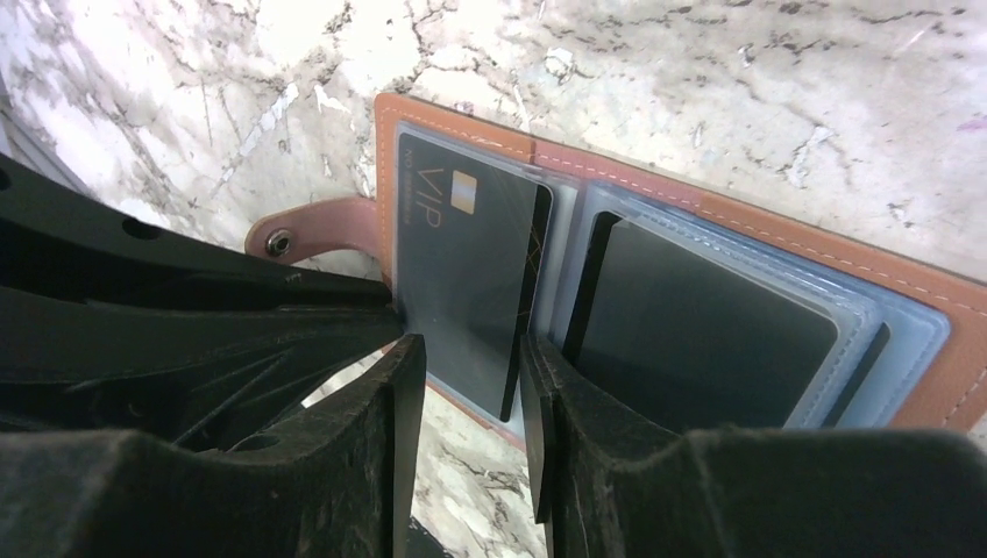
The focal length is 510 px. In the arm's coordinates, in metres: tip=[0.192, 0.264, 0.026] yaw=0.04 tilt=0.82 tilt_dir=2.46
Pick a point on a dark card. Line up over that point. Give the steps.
Dark card: at (690, 342)
Spot straight below the gripper: (494, 333)
Error right in the image ≈ 0.060 m
Error up in the image ≈ 0.017 m
Image right, in the arm's axes = (cos(yaw), sin(yaw)) = (cos(0.04), sin(0.04)) = (0.999, 0.040)
Image up, in the arm's axes = (-sin(yaw), cos(yaw)) = (-0.040, 0.999)
Move = error right * image right + error up * image up = 0.060 * (0.999, 0.040) + 0.017 * (-0.040, 0.999) = (0.059, 0.019) m
Goal = tip + move = (0.192, 0.264) + (0.059, 0.019) = (0.251, 0.283) m
Distance to move = sqrt(0.059^2 + 0.019^2) = 0.062 m
Already lined up (within 0.02 m)? 0.062 >= 0.02, so no
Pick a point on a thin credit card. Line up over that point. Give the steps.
Thin credit card: at (474, 209)
Spot straight below the gripper: (494, 333)
Error right in the image ≈ -0.005 m
Error up in the image ≈ 0.038 m
Image right, in the arm's axes = (cos(yaw), sin(yaw)) = (cos(0.04), sin(0.04)) = (0.999, 0.040)
Image up, in the arm's axes = (-sin(yaw), cos(yaw)) = (-0.040, 0.999)
Move = error right * image right + error up * image up = -0.005 * (0.999, 0.040) + 0.038 * (-0.040, 0.999) = (-0.007, 0.038) m
Goal = tip + move = (0.192, 0.264) + (-0.007, 0.038) = (0.185, 0.302) m
Distance to move = sqrt((-0.007)^2 + 0.038^2) = 0.039 m
Already lined up (within 0.02 m)? 0.039 >= 0.02, so no
